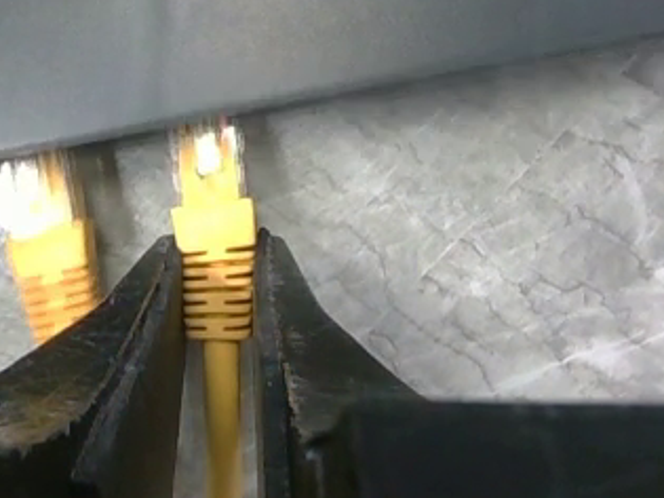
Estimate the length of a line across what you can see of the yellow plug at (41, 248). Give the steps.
Real size ≈ 1.4 cm
Opposite edges: (7, 257), (90, 236)
Size in the image = √((90 - 7)² + (257 - 236)²) = 86 px
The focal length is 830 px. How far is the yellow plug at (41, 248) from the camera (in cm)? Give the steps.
Distance from the camera = focal length · real size / size in the image = 830 · 1.4 / 86 = 13.5 cm
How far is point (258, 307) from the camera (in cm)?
11.4
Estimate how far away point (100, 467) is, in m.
0.07
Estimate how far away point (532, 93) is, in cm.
15.2
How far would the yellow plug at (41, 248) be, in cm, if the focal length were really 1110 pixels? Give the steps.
Distance from the camera = focal length · real size / size in the image = 1110 · 1.4 / 86 = 18.1 cm
